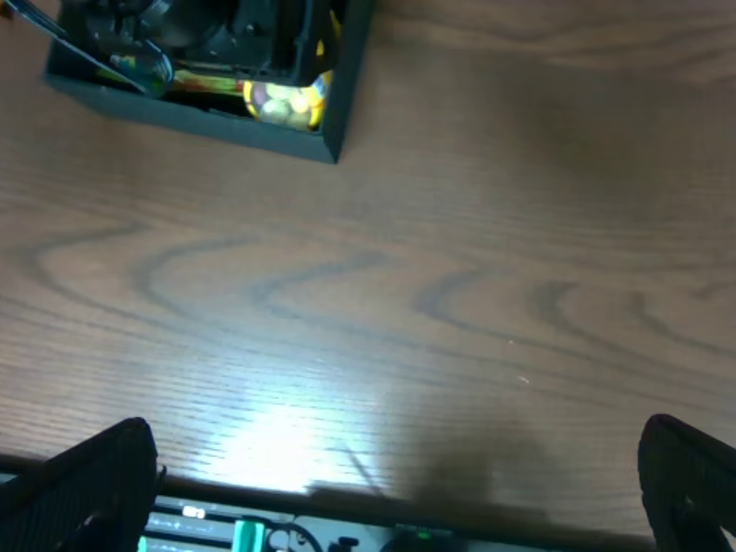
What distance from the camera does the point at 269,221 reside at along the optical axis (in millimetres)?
414

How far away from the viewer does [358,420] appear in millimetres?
408

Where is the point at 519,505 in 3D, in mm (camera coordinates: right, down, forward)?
(124, 188, 401)

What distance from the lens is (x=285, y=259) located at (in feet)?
1.354

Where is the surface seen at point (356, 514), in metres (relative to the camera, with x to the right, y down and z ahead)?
(-0.009, 0.194, 0.405)

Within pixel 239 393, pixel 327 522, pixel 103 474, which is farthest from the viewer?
pixel 239 393

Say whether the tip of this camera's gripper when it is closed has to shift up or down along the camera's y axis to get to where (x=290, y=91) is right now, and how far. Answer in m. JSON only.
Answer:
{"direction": "up", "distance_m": 0.161}

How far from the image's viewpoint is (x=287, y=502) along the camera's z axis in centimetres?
40.8

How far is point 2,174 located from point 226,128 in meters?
0.204

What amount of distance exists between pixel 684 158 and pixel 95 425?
1.757 ft

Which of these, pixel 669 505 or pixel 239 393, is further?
pixel 239 393

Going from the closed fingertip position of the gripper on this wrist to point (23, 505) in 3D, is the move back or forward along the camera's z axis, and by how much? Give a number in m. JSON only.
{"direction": "back", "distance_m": 0.029}

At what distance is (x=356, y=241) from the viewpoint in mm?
411

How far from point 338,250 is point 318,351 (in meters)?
0.084

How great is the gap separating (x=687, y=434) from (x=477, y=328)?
32.8cm

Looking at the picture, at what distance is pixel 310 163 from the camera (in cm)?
41.3

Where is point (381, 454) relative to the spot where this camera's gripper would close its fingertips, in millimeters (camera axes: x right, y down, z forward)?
(7, 111, 312)

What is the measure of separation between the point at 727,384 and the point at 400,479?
281mm

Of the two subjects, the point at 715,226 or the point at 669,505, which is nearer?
the point at 669,505

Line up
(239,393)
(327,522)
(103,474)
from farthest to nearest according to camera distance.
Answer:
(239,393) > (327,522) > (103,474)

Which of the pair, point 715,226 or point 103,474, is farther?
point 715,226

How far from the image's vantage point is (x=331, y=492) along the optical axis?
0.407 meters

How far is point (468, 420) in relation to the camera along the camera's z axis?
1.327 ft

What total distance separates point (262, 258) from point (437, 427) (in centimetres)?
19.9

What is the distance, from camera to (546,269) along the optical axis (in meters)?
0.404

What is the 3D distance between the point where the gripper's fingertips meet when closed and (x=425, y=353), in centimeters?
31.6

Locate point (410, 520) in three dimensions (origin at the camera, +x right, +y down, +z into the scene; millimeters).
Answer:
(35, 200, 404)
